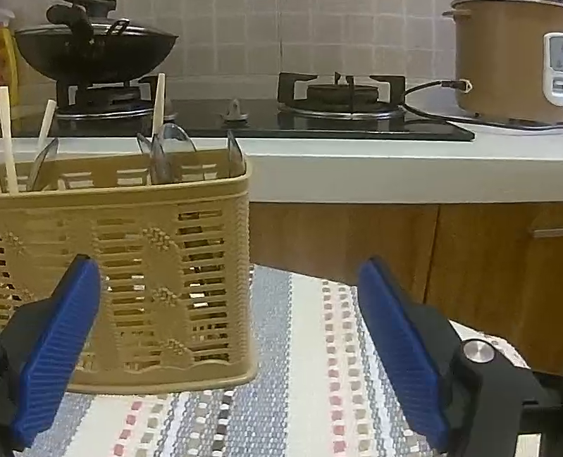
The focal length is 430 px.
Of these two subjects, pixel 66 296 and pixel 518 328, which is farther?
pixel 518 328

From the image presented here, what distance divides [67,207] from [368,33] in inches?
35.25

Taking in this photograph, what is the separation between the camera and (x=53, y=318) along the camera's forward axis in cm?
8.3

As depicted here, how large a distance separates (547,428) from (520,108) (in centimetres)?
72.5

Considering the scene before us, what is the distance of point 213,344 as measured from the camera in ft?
0.88

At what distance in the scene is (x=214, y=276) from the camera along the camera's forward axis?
0.804 feet

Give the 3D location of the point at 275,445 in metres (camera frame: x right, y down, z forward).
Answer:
(0.000, 0.129, 0.234)

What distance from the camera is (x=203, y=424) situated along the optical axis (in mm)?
247

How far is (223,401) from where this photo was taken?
266mm

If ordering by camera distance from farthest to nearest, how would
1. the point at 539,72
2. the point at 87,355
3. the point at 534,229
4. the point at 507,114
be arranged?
1. the point at 507,114
2. the point at 539,72
3. the point at 534,229
4. the point at 87,355

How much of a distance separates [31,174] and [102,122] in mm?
390

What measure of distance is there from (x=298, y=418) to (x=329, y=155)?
263 millimetres

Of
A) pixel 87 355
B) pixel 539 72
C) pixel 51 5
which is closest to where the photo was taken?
pixel 87 355

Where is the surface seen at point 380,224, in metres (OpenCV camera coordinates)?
(0.110, -0.003, 0.475)

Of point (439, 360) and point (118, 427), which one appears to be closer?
point (439, 360)

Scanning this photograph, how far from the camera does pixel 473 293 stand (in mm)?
514

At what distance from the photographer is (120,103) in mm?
690

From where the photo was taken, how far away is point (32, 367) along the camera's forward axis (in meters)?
0.07

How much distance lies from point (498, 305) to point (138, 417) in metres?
0.47

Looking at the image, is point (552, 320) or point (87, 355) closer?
point (87, 355)

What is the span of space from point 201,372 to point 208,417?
0.03 meters

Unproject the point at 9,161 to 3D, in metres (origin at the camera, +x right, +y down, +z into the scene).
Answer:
(-0.184, -0.040, 0.251)

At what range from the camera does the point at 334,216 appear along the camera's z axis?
1.544 ft
